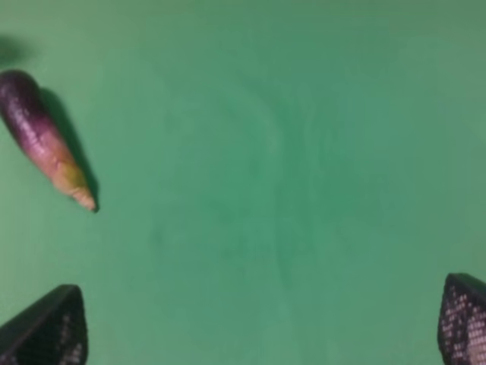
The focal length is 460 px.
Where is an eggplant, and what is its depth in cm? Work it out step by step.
Location: (42, 138)
Opposite edges: (3, 71), (68, 195)
Size in the image = √((68 − 3)² + (195 − 71)²) = 140 px
Real size ≈ 13.0 cm
Distance = focal length × real size ÷ size in the image = 460 × 13.0 ÷ 140 = 42.7 cm
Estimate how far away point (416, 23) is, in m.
0.512
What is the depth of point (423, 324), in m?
0.348
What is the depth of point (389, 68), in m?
0.481
